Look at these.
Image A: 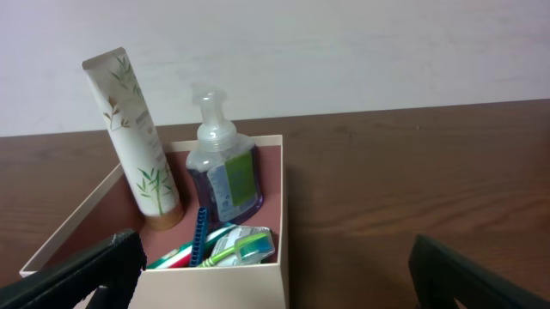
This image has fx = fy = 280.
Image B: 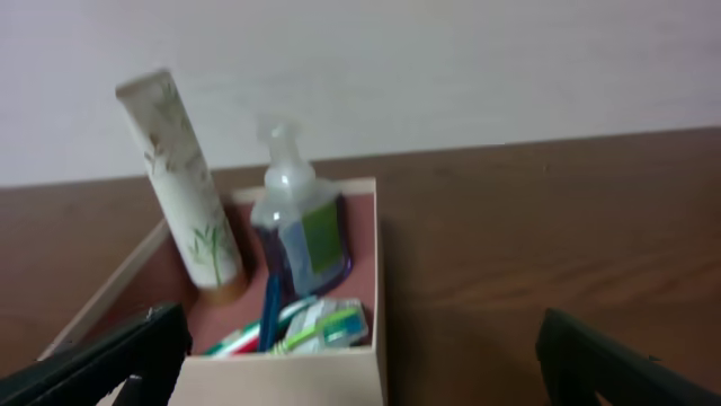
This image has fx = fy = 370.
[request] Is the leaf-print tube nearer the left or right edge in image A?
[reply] left
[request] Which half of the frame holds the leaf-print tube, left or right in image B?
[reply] left
